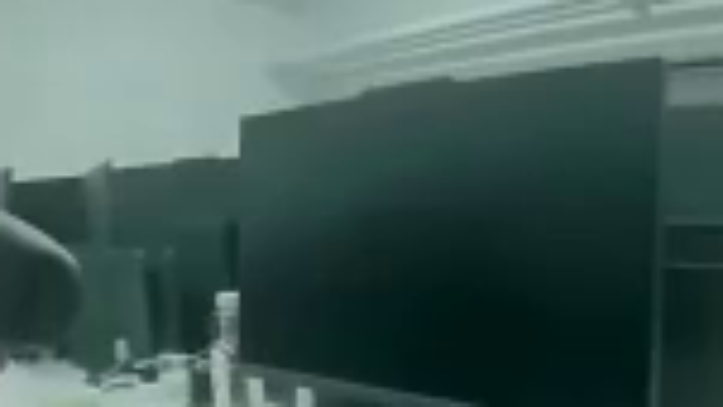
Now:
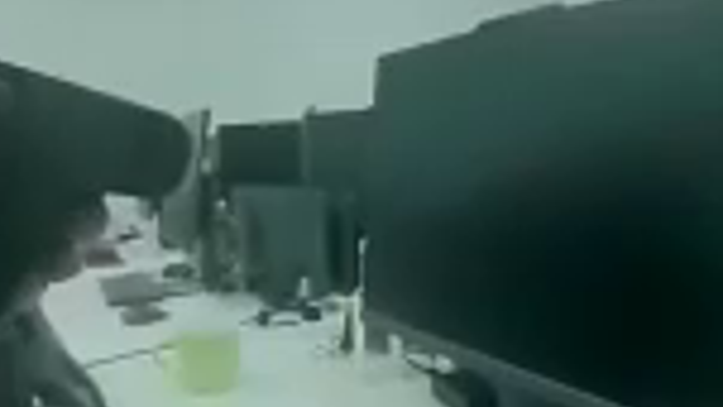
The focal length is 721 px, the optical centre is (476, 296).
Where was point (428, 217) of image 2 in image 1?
[316, 275]
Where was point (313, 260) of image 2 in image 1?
[133, 321]
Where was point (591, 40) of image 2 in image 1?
[484, 110]
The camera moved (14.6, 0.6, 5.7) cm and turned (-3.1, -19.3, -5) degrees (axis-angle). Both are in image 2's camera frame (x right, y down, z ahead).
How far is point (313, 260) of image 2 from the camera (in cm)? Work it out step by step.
In image 1: (133, 321)
Lens distortion: too large to triangulate
Depth by eye ≈ 151.6 cm
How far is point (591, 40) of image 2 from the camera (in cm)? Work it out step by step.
In image 1: (484, 110)
Lens distortion: too large to triangulate
Depth by eye ≈ 54.2 cm
